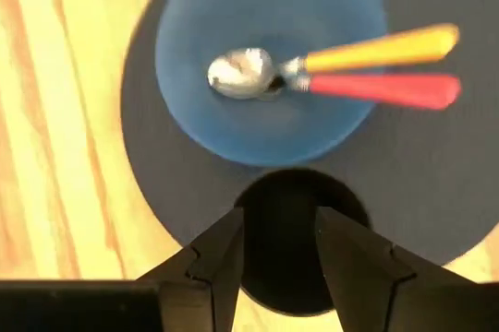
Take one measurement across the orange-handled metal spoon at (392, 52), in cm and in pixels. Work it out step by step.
Actual size ≈ 12.4 cm
Endpoints: (284, 76), (457, 38)
Size in the image = √((457 - 284)² + (76 - 38)²) = 177 px
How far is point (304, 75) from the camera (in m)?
0.239
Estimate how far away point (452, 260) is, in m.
0.254
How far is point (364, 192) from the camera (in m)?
0.268
